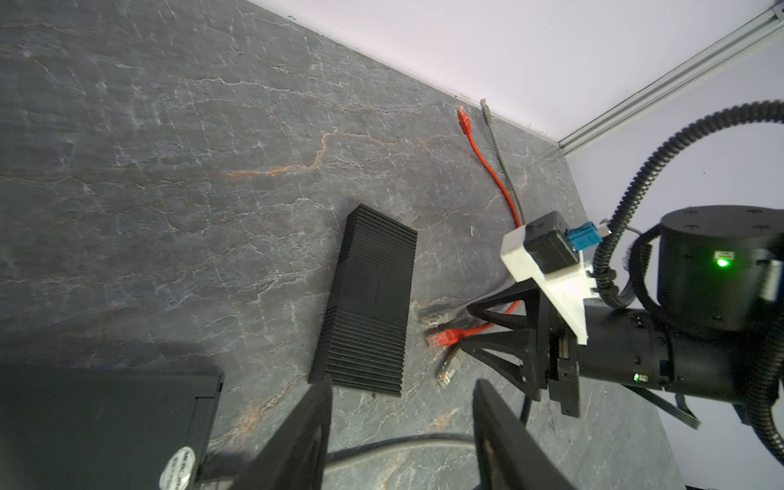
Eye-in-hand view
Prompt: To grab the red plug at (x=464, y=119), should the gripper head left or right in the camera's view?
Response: Right

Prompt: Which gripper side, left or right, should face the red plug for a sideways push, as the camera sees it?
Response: Right

